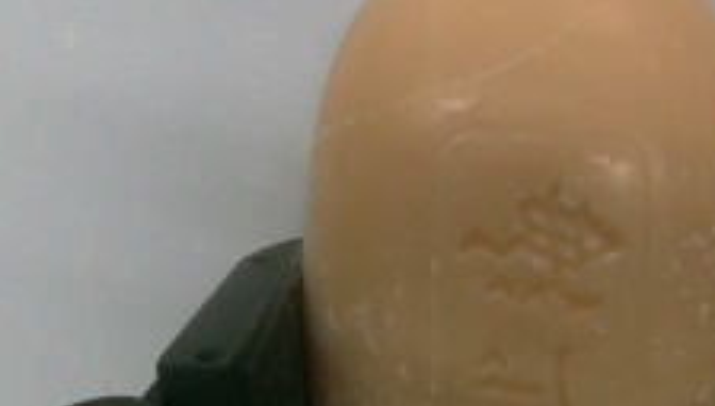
How far away does the point at column 231, row 231 sit from the point where this was shot? Roughly is fine. Don't use digits.
Answer:
eleven centimetres
How far from the camera would you say the point at column 30, row 110 is? Roughly is fine. Don't use digits.
Answer:
eleven centimetres
distance from the point at column 39, row 30 to the point at column 30, row 110? Roughly is fine. Don't use digits.
Answer:
one centimetre
Estimate the real-world distance between the point at column 113, row 193 and the point at column 122, row 119. Roughly is fine. Don't use digits.
Answer:
one centimetre
i need the depth for the point at column 75, row 225
Roughly is fine. Don't use digits.
Answer:
eleven centimetres
How far back from the lens is the point at column 113, row 193? Roughly is fine. Don't use digits.
Answer:
eleven centimetres
Say the depth of the point at column 39, row 30. Roughly is fine. Don't use digits.
Answer:
eleven centimetres
What depth would a depth sensor at the camera report for the point at column 7, row 68? Roughly is fine. Don't use digits.
Answer:
eleven centimetres
